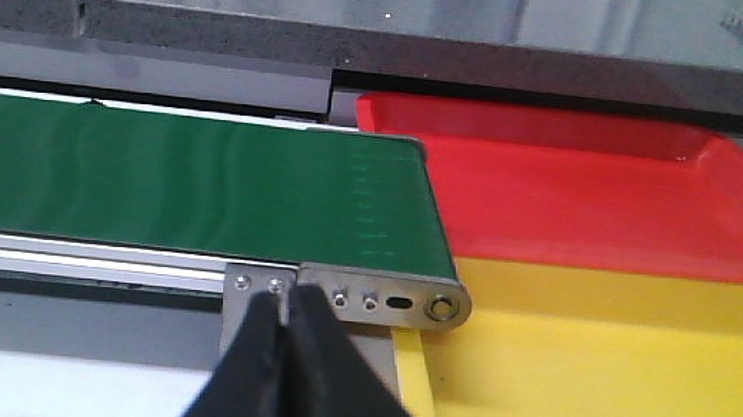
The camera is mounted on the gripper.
Seen from the gripper's frame, the fingertips reach the yellow plastic tray at 586,389 by moving 6.0 in to the right, 6.7 in down and 7.9 in forward.
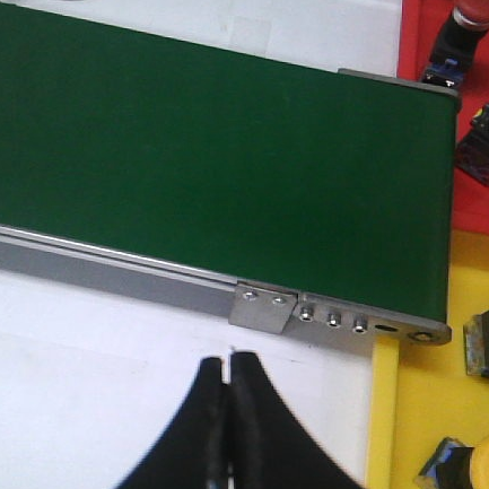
Seen from the gripper's frame, the fingertips reach the yellow tray at 425,401 by moving 4.6 in to the right, 5.3 in down and 7.3 in forward.
